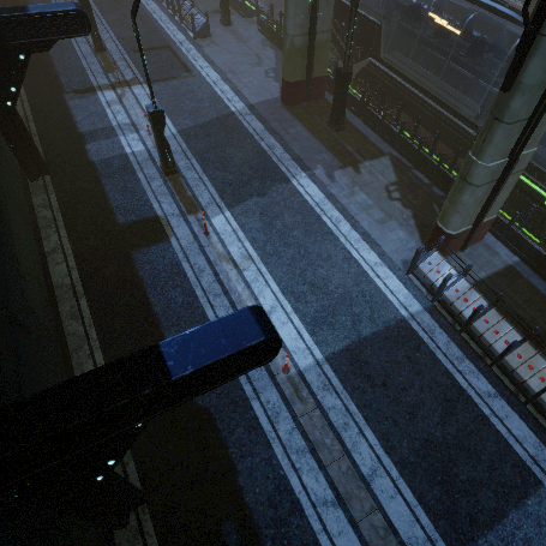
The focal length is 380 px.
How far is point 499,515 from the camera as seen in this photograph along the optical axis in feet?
25.3

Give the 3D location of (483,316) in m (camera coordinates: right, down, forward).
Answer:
(5.95, 1.23, 10.32)

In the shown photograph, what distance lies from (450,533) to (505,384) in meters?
4.06

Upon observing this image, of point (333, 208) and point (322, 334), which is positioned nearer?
point (322, 334)

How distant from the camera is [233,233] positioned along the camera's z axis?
13.1m

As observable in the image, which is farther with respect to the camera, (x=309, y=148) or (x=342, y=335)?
(x=309, y=148)

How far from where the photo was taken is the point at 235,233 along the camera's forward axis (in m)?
13.1

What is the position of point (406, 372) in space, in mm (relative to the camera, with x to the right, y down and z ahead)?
(3563, 2660, 9840)

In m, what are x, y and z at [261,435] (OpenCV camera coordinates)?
(-0.25, 3.80, 8.90)

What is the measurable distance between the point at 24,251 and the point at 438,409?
11619 millimetres

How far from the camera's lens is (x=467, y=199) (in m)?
10.5

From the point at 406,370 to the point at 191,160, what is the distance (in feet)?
37.0

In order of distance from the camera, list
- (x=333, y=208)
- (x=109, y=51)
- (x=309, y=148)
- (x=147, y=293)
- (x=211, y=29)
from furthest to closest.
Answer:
(x=211, y=29), (x=109, y=51), (x=309, y=148), (x=333, y=208), (x=147, y=293)

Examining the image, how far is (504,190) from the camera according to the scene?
11.0m

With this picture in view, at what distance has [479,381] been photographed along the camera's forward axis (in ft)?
31.7

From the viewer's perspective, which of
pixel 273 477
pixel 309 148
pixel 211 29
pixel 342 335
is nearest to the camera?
pixel 273 477

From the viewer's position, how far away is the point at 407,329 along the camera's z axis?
10678mm

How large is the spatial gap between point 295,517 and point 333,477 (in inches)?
44.6

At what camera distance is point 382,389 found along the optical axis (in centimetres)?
955

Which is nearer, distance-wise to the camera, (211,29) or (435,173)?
(435,173)

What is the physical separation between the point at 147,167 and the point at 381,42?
37.5 feet

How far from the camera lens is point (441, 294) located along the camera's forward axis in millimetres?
11016

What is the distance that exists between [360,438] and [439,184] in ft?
34.2
